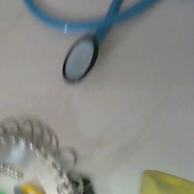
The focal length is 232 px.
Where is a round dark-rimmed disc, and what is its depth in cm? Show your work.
Location: (80, 60)
Opposite edges: (69, 81), (93, 34)
Span in pixels = sqrt((93 - 69)**2 + (81 - 34)**2) = 53 px
True span ~ 4.8 cm
Depth = focal length * true span / span in pixels = 232 * 4.8 / 53 = 21.0 cm
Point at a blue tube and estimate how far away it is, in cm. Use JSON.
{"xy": [111, 17], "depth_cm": 20.5}
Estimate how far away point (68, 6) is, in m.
0.234
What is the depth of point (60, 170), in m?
0.220
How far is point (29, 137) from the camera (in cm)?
23.7
